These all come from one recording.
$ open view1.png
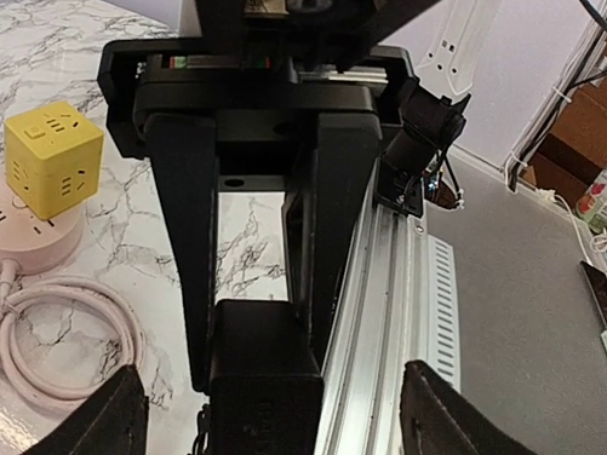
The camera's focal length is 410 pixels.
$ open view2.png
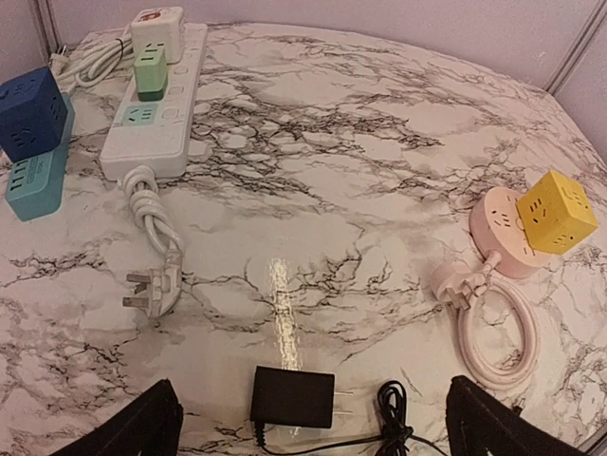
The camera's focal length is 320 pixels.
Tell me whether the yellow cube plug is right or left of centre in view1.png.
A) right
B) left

B)

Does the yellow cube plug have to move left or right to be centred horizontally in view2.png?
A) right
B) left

B)

